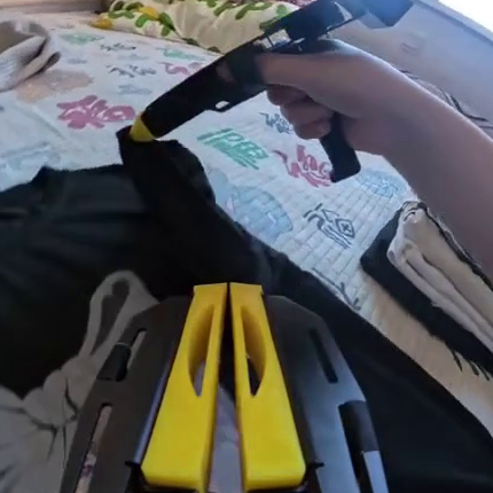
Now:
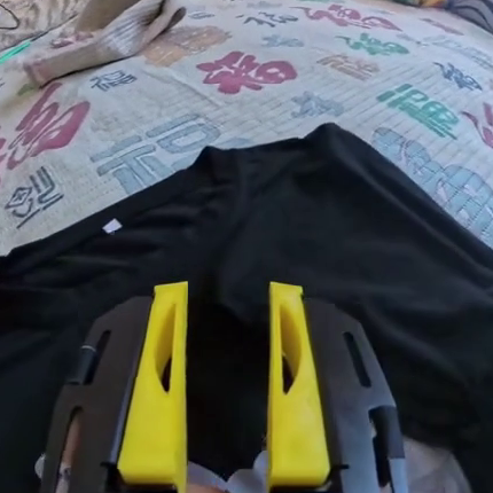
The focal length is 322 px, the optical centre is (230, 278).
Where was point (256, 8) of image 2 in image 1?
[125, 60]
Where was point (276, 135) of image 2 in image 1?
[102, 162]
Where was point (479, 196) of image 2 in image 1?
[265, 207]
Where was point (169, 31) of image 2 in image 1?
[43, 72]
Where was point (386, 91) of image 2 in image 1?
[207, 132]
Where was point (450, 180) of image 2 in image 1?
[239, 196]
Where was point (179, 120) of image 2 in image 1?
[30, 146]
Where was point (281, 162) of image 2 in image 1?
[99, 180]
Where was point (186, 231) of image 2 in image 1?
[14, 223]
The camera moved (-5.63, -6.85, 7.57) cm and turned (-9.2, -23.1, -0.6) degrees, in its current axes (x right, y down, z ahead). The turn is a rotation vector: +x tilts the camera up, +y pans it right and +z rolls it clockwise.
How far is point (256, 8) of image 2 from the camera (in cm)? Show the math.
In image 1: (125, 60)
Lens distortion: too large to triangulate
Depth ≈ 62.5 cm
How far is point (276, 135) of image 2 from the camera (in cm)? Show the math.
In image 1: (102, 162)
Lens distortion: too large to triangulate
Depth ≈ 32.9 cm
